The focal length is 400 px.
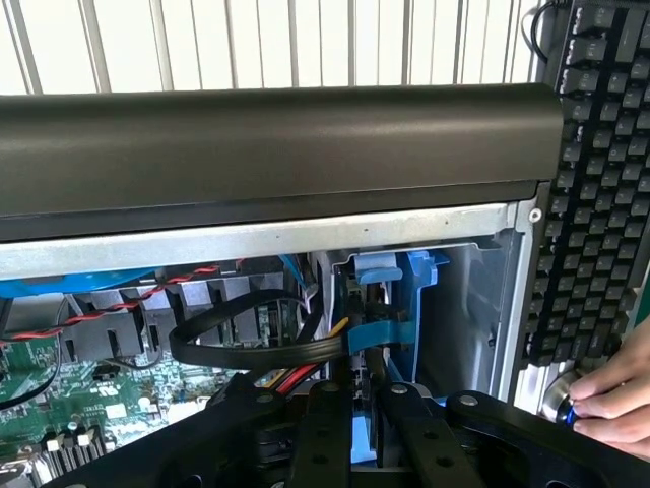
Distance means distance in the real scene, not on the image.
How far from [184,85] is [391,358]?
0.701 feet

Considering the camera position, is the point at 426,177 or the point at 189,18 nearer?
the point at 426,177

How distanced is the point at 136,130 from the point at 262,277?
0.108 metres

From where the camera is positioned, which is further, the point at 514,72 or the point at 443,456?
the point at 514,72

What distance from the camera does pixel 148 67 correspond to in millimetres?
253

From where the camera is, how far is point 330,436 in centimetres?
8.4

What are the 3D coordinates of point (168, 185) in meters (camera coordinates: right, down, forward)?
(-0.044, -0.018, 0.113)

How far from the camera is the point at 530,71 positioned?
0.985ft

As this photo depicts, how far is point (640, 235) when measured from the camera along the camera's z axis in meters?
0.330

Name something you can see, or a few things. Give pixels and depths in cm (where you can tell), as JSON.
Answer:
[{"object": "disk", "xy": [378, 306]}, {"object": "keyboard", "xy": [594, 183], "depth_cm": 30.0}]

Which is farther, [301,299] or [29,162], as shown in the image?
[301,299]

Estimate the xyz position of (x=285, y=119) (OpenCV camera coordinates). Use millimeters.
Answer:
(-11, -37, 115)

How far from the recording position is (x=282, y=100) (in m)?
0.117

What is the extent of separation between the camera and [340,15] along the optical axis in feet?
0.868

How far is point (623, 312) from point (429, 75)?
282 mm

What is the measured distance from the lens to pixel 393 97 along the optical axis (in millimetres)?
122

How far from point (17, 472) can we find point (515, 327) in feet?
1.210

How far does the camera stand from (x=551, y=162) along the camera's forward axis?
0.436 ft
